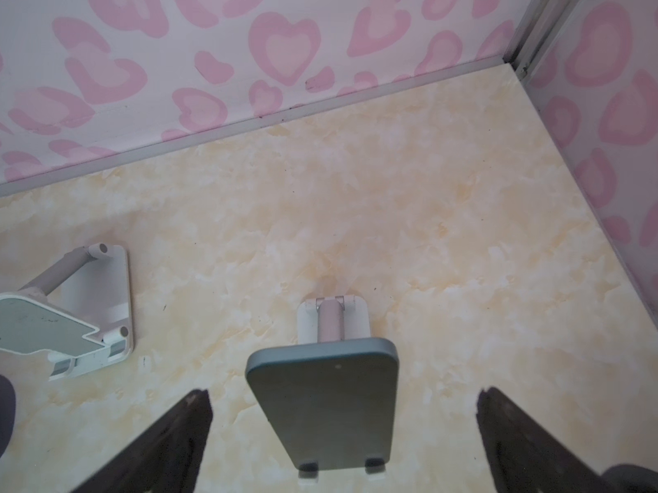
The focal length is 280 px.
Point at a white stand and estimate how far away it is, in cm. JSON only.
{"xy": [13, 322], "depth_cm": 19.6}
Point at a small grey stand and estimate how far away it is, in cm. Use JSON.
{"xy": [323, 384], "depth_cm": 13.3}
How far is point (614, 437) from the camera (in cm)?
22.6
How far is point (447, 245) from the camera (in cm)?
27.8
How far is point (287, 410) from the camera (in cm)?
14.6
